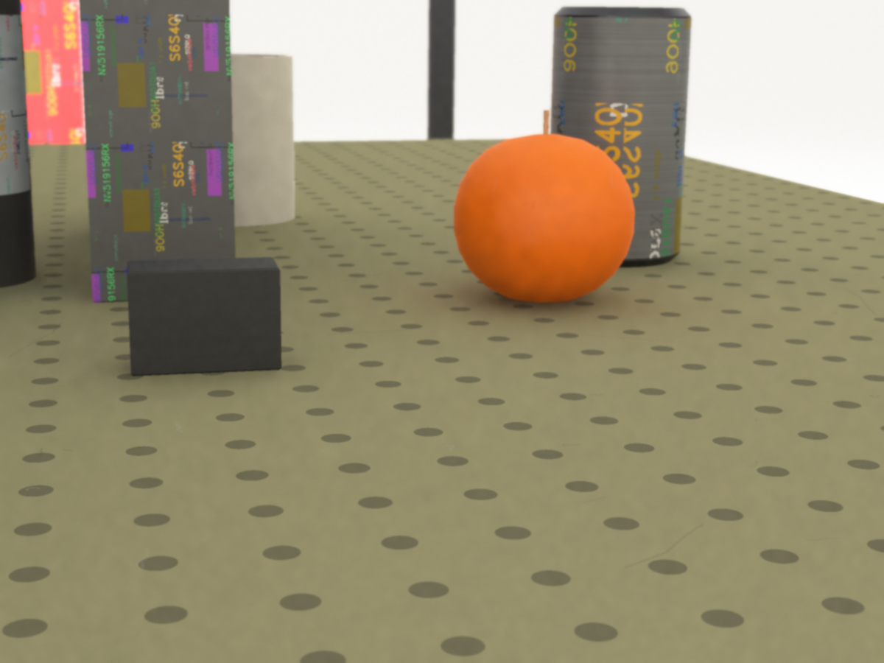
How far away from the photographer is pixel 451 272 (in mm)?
640

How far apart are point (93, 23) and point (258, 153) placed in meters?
0.232

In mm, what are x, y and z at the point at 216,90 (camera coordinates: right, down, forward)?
(-92, -98, 557)

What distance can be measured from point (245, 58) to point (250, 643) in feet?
1.767

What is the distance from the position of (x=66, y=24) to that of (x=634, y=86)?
2.583 metres

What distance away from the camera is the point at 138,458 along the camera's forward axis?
36.9 cm

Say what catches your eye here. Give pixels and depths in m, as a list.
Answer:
- block (204,315): 0.452 m

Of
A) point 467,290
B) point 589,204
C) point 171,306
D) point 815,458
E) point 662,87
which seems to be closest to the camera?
point 815,458

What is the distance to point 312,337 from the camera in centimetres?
50.9

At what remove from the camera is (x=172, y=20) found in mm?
547

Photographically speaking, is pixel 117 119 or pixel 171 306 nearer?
pixel 171 306

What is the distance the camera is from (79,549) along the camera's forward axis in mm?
306

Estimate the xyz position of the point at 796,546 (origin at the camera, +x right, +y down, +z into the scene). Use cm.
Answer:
(8.1, 4.9, 31.3)

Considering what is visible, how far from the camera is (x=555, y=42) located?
0.657 m

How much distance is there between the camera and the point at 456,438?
15.35 inches

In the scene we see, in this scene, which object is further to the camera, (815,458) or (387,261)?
(387,261)

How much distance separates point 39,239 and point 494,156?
28.5 centimetres

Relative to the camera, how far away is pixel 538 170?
541mm
